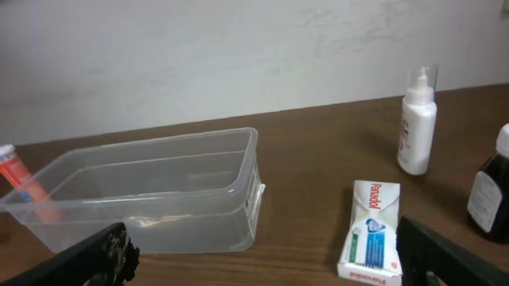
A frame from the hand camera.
Q: Is the target, the small white bottle at pixel (419, 106), left or right of where the fingers are? Use a full sentence.
A: To reach the small white bottle at pixel (419, 106), the hand has to go right.
Q: Quick one: depth of the white Panadol box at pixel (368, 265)? I need it in m. Use a full sentence.
A: Relative to the camera, the white Panadol box sits at a depth of 0.219 meters.
Q: How far do the fingertips need to slide left or right to match up with the dark bottle at pixel (488, 201)? I need it in m. Use a full sentence.
A: The horizontal offset in the image from the tool tip to the dark bottle at pixel (488, 201) is 0.217 meters right.
